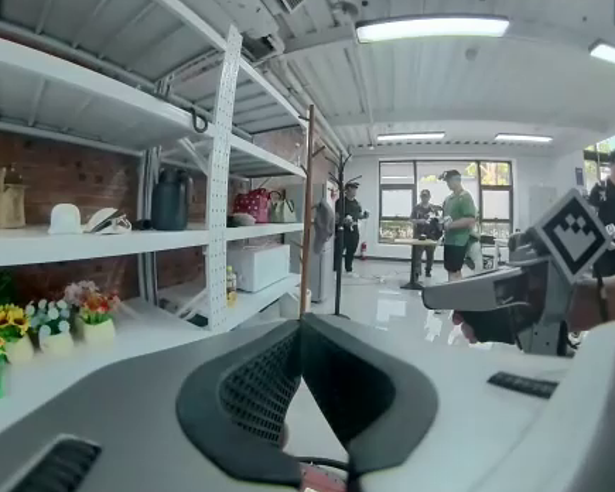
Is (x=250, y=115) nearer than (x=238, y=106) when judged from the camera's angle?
No

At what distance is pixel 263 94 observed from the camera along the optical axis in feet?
3.60

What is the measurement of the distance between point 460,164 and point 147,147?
6408 mm

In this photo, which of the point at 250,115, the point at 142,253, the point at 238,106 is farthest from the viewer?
the point at 250,115

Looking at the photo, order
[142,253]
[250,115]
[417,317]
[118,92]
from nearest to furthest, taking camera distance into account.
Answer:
[118,92], [142,253], [250,115], [417,317]

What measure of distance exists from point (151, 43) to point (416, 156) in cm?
571.1

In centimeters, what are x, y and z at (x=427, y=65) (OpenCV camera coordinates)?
(146.3, -207.7, 182.4)

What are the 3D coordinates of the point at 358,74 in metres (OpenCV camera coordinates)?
(0.663, -2.117, 2.136)

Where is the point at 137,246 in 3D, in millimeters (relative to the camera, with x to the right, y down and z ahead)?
(-481, 14, 513)

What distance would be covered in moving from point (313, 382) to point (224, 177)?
2.863 ft

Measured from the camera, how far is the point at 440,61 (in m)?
1.70

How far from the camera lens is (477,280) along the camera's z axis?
0.582 feet

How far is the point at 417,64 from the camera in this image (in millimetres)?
1829

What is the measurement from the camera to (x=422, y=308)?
99.08 inches

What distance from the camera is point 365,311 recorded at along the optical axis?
8.136ft

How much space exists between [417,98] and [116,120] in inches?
142.34

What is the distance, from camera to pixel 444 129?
372.4 cm

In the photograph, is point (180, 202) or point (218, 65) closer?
point (180, 202)

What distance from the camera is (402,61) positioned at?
182.2 cm

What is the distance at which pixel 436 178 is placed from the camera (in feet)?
16.23

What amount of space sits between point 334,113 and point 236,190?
257.5cm

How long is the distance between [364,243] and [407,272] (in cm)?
144.4

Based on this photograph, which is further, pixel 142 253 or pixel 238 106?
pixel 238 106
